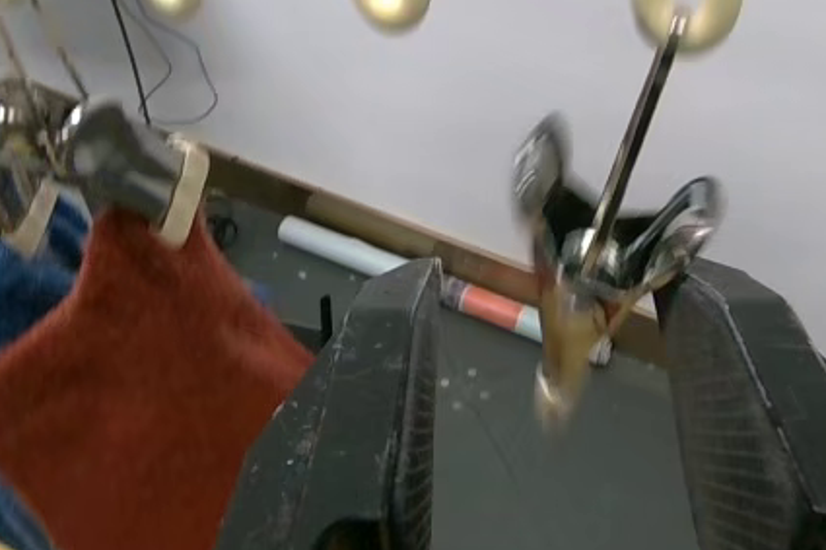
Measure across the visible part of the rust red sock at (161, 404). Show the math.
True size: about 7.1 cm
Edge pixels: (47, 528), (256, 301)
Size in pixels = sqrt((256 - 47)^2 + (528 - 301)^2) = 309 px
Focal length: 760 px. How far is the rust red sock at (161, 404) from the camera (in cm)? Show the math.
Distance from the camera = focal length * true size / size in pixels = 760 * 7.1 / 309 = 17.5 cm
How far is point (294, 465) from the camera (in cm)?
6.5
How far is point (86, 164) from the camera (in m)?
0.143
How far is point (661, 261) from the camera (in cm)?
10.0
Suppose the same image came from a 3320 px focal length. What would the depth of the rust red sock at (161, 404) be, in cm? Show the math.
Distance from the camera = focal length * true size / size in pixels = 3320 * 7.1 / 309 = 76.3 cm
